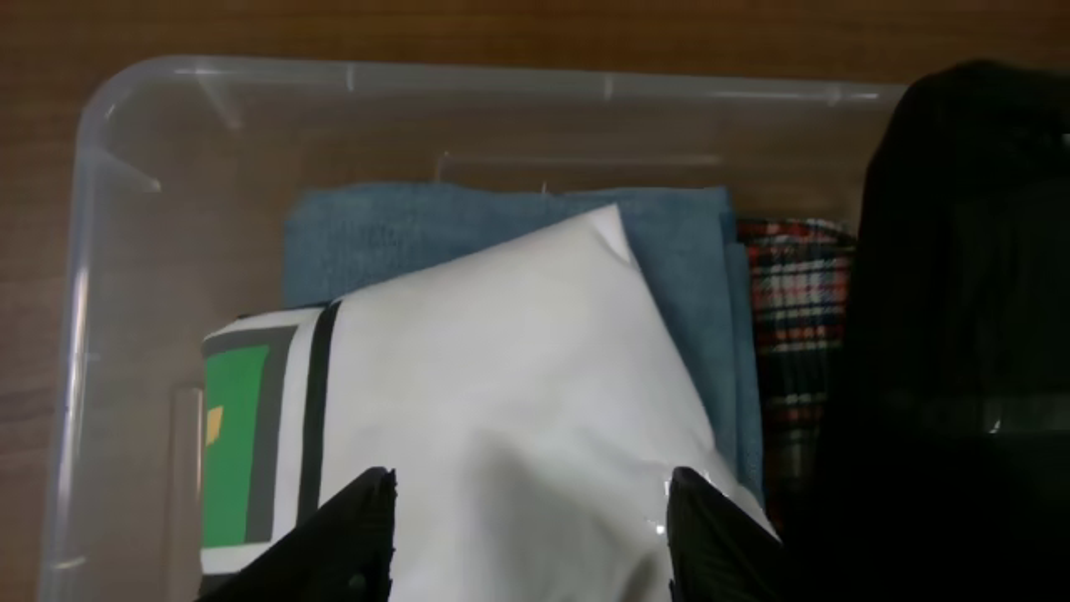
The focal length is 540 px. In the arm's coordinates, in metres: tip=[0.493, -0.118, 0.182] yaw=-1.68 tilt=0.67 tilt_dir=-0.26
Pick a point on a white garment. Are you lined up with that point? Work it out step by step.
White garment: at (504, 368)
Going straight down, the gripper lands at: (508, 466)
Offset right in the picture ≈ -0.002 m
Offset up in the picture ≈ 0.026 m
Picture right, in the arm's axes = (cos(yaw), sin(yaw)) = (cos(-1.68), sin(-1.68)) = (-0.109, -0.994)
Picture up, in the arm's axes = (-sin(yaw), cos(yaw)) = (0.994, -0.109)
Move = offset right * picture right + offset up * picture up = -0.002 * (-0.109, -0.994) + 0.026 * (0.994, -0.109) = (0.026, -0.001) m
New position = tip + move = (0.493, -0.118) + (0.026, -0.001) = (0.519, -0.119) m
Length of the move = sqrt(0.026^2 + (-0.001)^2) = 0.026 m
Lined up (within 0.02 m)? 0.026 >= 0.02, so no
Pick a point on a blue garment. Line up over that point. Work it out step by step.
Blue garment: at (420, 236)
Going straight down, the gripper lands at: (508, 466)
Offset right in the picture ≈ -0.029 m
Offset up in the picture ≈ 0.069 m
Picture right, in the arm's axes = (cos(yaw), sin(yaw)) = (cos(-1.68), sin(-1.68)) = (-0.109, -0.994)
Picture up, in the arm's axes = (-sin(yaw), cos(yaw)) = (0.994, -0.109)
Move = offset right * picture right + offset up * picture up = -0.029 * (-0.109, -0.994) + 0.069 * (0.994, -0.109) = (0.072, 0.021) m
New position = tip + move = (0.493, -0.118) + (0.072, 0.021) = (0.565, -0.097) m
Length of the move = sqrt(0.072^2 + 0.021^2) = 0.075 m
Lined up before the move (within 0.02 m)? 0.075 >= 0.02, so no
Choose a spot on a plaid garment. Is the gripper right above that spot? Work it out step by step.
Plaid garment: at (794, 318)
Going straight down, the gripper lands at: (508, 466)
Offset right in the picture ≈ 0.130 m
Offset up in the picture ≈ 0.056 m
Picture right, in the arm's axes = (cos(yaw), sin(yaw)) = (cos(-1.68), sin(-1.68)) = (-0.109, -0.994)
Picture up, in the arm's axes = (-sin(yaw), cos(yaw)) = (0.994, -0.109)
Move = offset right * picture right + offset up * picture up = 0.130 * (-0.109, -0.994) + 0.056 * (0.994, -0.109) = (0.041, -0.135) m
New position = tip + move = (0.493, -0.118) + (0.041, -0.135) = (0.534, -0.253) m
Length of the move = sqrt(0.041^2 + (-0.135)^2) = 0.141 m
Lined up (within 0.02 m)? 0.141 >= 0.02, so no
